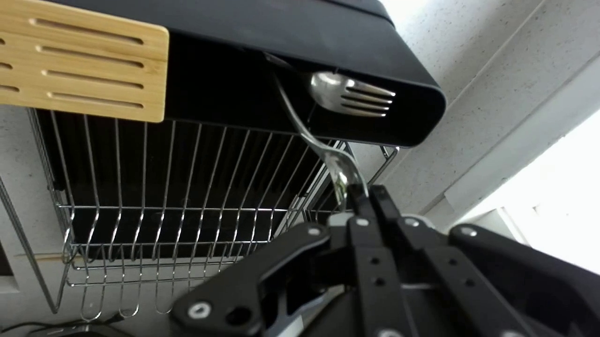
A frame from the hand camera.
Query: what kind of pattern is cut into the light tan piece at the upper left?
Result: it has rows of long, narrow slots cut into it.
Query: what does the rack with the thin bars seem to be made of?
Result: shiny metal wire
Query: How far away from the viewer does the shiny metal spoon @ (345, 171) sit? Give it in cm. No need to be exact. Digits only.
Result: 16
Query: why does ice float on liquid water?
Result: water expands as it freezes, so ice is less dense than the liquid.
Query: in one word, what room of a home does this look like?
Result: kitchen
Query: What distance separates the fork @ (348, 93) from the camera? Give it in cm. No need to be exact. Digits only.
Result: 22
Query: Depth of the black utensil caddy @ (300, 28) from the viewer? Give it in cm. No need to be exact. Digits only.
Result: 23
